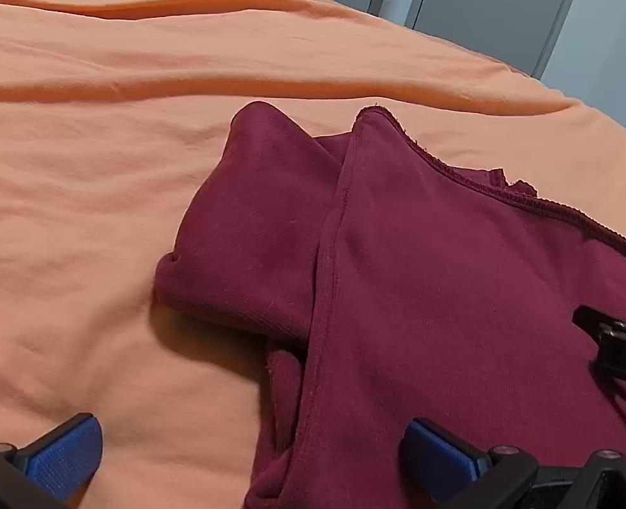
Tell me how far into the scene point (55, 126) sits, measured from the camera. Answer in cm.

24.5

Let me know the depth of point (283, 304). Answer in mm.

168

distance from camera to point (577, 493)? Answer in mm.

75

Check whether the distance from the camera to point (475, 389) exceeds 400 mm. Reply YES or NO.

NO

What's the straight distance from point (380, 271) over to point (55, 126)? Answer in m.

0.200

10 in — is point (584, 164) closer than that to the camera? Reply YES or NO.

NO

